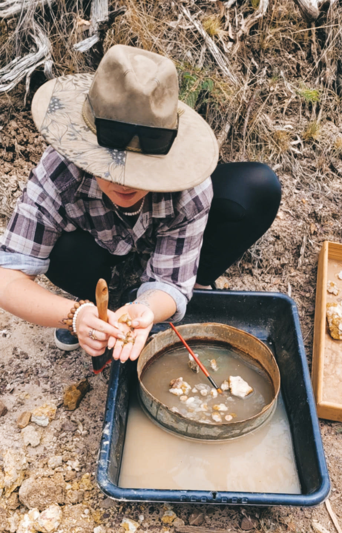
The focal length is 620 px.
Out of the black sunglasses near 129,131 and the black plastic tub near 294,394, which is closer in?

black sunglasses

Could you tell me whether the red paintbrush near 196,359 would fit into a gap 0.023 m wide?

yes

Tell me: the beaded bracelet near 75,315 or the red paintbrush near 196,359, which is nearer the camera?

beaded bracelet

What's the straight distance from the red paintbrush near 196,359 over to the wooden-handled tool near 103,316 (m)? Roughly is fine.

0.4

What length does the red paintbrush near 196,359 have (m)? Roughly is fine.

0.2

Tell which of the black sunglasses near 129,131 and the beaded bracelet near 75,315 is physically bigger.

black sunglasses

